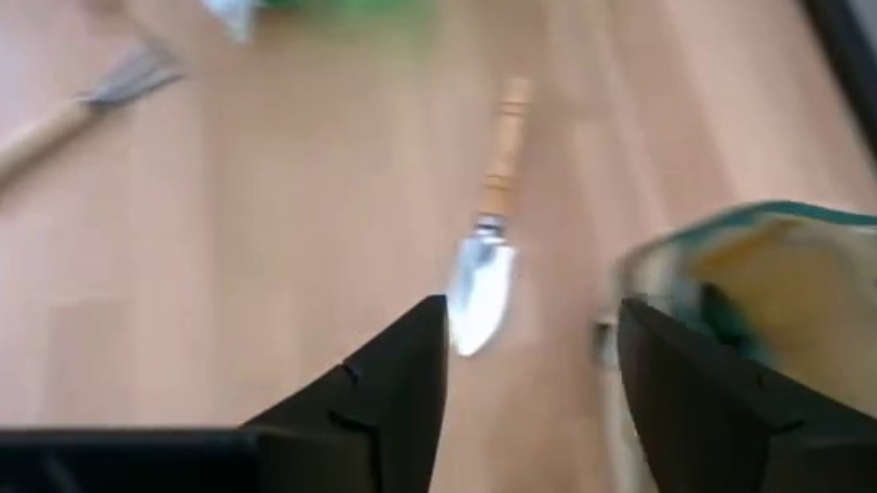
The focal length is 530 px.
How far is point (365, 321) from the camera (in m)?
0.309
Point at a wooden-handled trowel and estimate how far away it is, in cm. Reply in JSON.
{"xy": [479, 290], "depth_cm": 31.5}
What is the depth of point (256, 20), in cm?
36.7
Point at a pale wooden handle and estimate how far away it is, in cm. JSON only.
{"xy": [514, 103], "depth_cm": 35.3}
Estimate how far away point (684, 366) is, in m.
0.078
